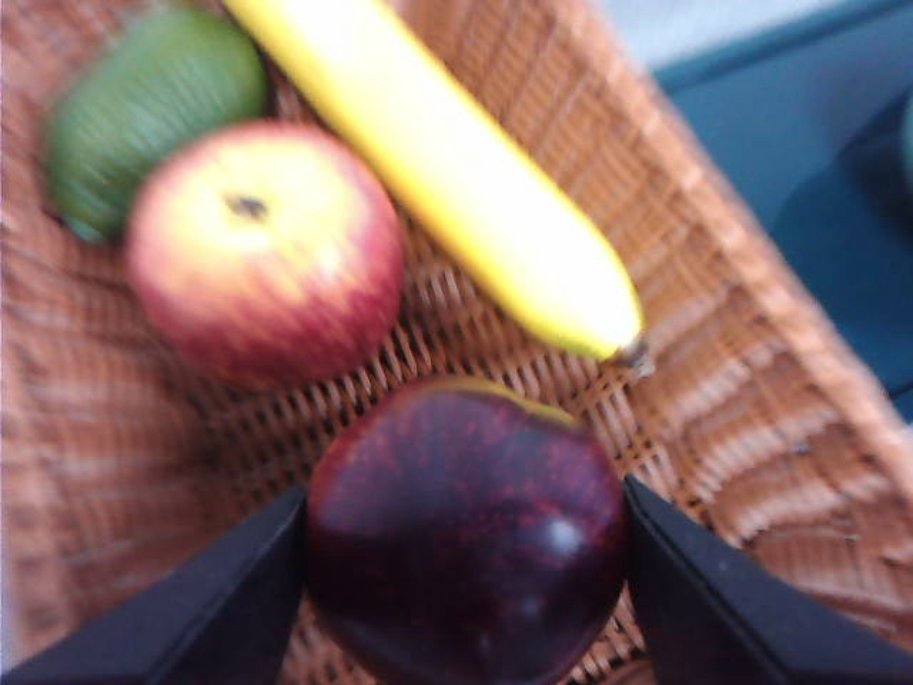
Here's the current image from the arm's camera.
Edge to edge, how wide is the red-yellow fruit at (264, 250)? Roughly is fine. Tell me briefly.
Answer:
I'd say 7 centimetres.
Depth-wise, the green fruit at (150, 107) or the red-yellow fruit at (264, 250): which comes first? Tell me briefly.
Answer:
The closer one is the red-yellow fruit.
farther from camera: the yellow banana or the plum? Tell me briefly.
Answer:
The more distant is the yellow banana.
